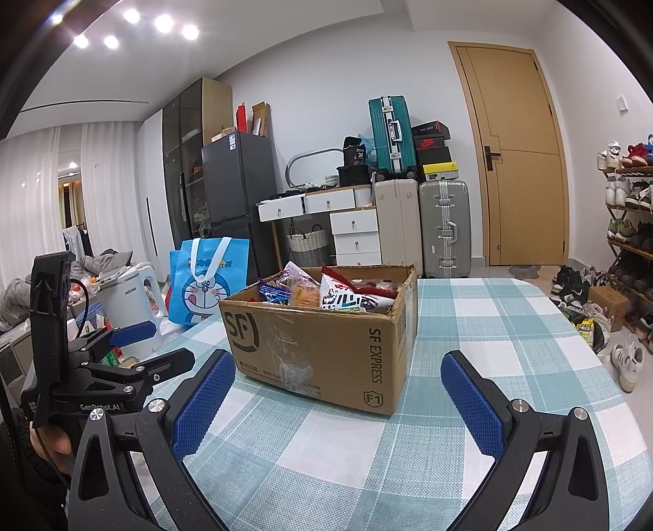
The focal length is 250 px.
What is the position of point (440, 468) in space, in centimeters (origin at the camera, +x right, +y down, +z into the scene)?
(7.8, 14.2, 14.2)

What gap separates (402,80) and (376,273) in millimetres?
2498

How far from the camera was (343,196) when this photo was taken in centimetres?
182.2

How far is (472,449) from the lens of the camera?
0.15m

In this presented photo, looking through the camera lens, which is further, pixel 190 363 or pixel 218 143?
pixel 218 143

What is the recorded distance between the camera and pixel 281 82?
2090mm

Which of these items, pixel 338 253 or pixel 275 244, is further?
pixel 275 244

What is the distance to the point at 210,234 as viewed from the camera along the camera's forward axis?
2.46 m

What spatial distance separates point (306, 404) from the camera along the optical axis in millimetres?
239

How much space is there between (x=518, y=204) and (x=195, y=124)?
348.2cm

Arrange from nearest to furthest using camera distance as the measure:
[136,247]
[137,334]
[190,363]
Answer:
[190,363], [137,334], [136,247]

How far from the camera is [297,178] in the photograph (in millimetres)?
2340

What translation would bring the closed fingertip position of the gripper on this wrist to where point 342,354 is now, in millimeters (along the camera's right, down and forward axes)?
(2, 23, 74)

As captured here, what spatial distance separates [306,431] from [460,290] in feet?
1.33

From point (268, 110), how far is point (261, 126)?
234 millimetres

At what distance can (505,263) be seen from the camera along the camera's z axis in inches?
81.26

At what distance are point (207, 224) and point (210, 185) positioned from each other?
48.3cm

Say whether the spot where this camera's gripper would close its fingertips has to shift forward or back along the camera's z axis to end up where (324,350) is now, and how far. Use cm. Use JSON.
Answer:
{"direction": "forward", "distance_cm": 8.1}

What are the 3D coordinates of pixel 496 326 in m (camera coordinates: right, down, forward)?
(0.236, 0.066, 0.317)

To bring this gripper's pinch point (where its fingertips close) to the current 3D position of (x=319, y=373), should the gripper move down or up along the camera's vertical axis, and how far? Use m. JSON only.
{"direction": "down", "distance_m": 0.047}

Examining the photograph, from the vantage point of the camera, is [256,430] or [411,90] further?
[411,90]

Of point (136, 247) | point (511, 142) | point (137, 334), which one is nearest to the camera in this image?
point (137, 334)

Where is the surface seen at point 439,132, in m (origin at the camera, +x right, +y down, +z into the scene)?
(0.791, -1.173, 1.590)

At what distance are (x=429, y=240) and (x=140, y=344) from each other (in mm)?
1762

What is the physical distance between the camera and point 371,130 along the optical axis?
6.753ft

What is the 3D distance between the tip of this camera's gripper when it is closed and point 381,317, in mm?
58

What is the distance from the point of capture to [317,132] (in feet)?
7.22
